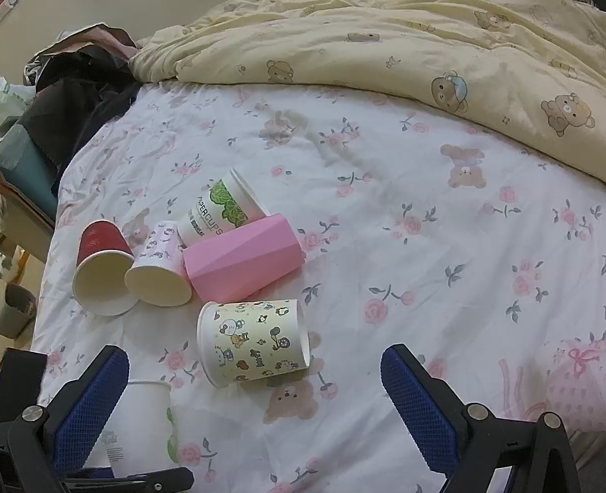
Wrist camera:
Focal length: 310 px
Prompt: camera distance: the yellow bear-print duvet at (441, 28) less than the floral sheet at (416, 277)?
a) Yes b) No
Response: b) No

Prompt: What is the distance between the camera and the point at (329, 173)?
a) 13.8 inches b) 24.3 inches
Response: a) 13.8 inches

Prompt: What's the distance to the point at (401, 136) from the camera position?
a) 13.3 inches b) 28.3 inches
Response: a) 13.3 inches

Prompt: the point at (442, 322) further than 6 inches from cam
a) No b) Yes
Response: b) Yes

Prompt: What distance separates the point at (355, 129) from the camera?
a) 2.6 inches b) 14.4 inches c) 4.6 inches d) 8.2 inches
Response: b) 14.4 inches

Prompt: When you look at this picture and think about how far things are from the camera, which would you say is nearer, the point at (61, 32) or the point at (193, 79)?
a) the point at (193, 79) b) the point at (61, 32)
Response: a) the point at (193, 79)

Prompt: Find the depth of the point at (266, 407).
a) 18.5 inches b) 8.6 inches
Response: b) 8.6 inches

